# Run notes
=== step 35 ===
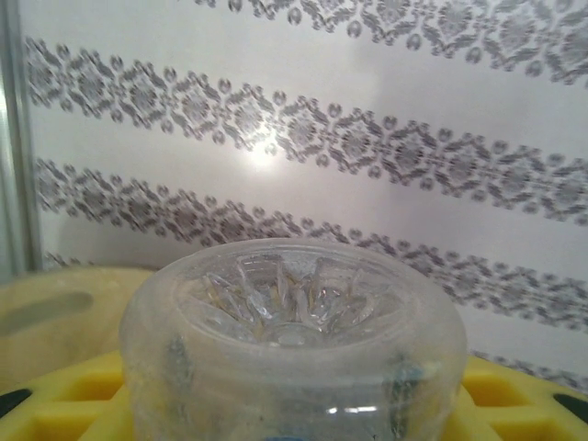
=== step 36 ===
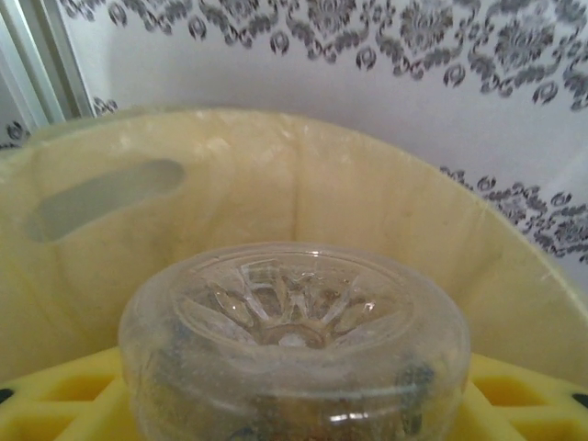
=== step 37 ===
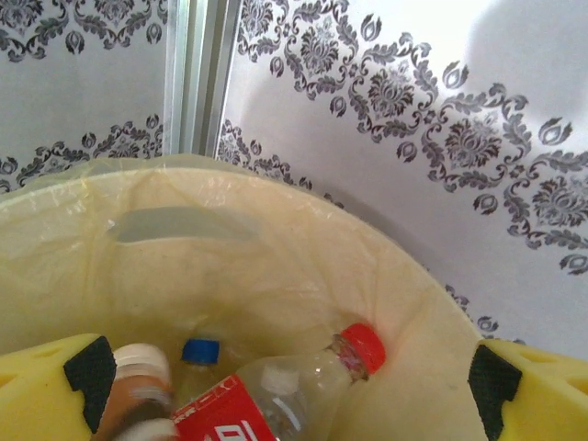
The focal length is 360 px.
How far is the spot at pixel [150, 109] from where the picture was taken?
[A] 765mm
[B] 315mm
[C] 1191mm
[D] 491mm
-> [B]
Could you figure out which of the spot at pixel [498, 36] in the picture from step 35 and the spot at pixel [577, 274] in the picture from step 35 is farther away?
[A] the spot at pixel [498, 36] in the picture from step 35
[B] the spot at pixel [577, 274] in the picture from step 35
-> [B]
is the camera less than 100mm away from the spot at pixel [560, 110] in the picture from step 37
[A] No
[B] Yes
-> [A]
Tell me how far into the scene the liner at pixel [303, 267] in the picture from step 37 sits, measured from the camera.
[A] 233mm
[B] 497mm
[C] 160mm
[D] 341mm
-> [A]
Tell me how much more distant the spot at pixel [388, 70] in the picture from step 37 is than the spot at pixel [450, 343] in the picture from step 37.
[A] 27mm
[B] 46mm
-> [B]
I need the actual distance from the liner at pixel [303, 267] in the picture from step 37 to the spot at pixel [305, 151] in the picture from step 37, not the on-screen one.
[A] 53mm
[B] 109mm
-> [B]
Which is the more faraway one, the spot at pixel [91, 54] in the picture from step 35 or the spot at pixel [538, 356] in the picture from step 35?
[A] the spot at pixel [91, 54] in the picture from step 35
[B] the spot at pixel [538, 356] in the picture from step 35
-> [B]
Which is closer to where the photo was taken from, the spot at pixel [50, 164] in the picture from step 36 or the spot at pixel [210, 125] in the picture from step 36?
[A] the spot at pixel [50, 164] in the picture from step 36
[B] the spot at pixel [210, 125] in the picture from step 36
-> [A]
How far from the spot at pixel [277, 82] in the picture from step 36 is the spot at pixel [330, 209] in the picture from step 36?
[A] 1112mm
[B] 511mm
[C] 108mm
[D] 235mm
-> [C]
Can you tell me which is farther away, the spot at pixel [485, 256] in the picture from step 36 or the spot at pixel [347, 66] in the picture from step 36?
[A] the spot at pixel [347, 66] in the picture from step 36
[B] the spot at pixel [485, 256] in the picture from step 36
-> [A]
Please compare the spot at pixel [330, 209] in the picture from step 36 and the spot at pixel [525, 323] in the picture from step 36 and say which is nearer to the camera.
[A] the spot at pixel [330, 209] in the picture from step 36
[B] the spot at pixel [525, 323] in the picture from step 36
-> [B]
